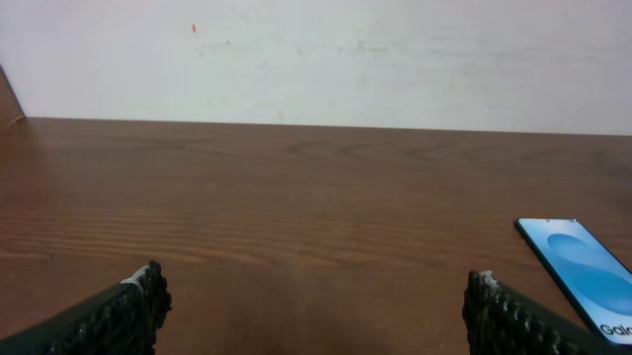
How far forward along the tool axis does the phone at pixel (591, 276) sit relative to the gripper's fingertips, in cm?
about 16.3 cm
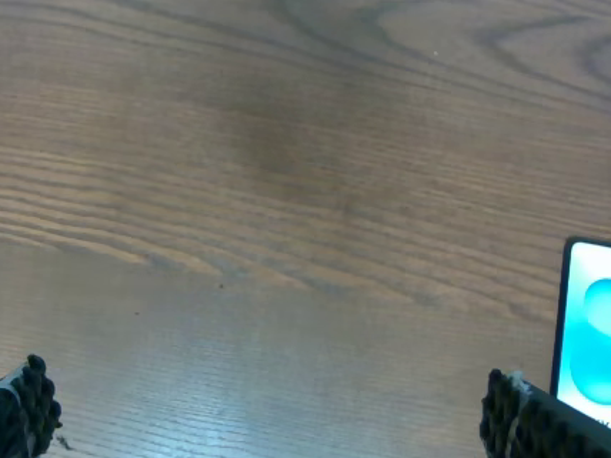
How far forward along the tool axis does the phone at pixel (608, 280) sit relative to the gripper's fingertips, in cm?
about 25.8 cm
